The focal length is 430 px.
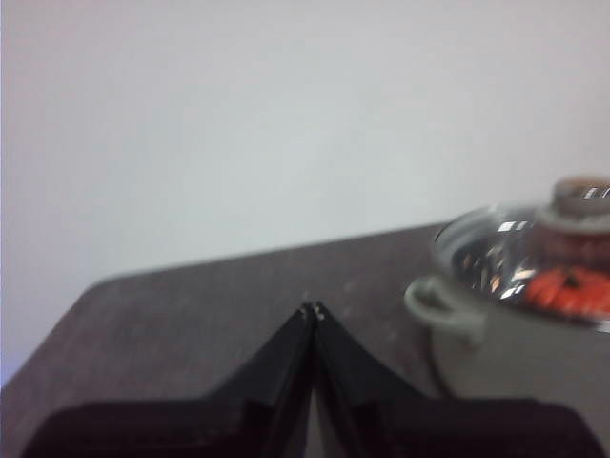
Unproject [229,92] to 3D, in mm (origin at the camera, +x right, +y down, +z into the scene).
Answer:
(-138, -230, 724)

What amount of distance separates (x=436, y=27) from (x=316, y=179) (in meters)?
0.324

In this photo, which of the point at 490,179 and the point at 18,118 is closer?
the point at 18,118

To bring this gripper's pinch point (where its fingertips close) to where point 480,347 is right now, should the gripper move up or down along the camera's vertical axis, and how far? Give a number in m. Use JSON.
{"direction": "down", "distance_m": 0.060}

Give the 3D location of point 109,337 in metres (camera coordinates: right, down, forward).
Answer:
(-0.282, 0.149, 0.604)

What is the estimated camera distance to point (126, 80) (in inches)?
27.50

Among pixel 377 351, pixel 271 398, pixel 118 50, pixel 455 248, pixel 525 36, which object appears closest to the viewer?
pixel 271 398

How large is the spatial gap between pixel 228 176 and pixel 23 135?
0.331 meters

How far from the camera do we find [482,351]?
31.9cm

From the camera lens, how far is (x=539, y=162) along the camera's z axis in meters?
0.846

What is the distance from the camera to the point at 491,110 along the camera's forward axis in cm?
79.5

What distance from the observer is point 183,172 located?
2.488ft

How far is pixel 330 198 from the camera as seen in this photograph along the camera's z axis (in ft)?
2.674

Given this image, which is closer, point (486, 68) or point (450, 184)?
point (486, 68)

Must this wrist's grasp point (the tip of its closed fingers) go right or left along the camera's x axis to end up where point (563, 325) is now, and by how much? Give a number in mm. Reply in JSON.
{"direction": "right", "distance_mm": 157}

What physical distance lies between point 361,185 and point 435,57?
0.826 ft

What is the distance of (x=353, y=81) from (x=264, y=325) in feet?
1.435

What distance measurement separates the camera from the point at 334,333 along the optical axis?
0.355ft

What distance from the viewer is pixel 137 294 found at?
0.719m

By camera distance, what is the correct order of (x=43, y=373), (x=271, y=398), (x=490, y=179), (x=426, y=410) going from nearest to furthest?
(x=426, y=410), (x=271, y=398), (x=43, y=373), (x=490, y=179)

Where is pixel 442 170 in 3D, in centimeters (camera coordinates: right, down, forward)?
(24.9, -11.3, 82.6)

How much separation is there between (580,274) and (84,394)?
1.720ft

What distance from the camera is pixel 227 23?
68.7cm

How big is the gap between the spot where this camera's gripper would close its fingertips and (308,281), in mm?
549

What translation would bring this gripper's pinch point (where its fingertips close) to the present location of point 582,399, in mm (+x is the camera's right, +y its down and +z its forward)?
(172, 81, 143)

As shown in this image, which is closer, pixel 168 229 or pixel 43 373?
pixel 43 373

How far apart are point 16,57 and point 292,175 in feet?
1.528
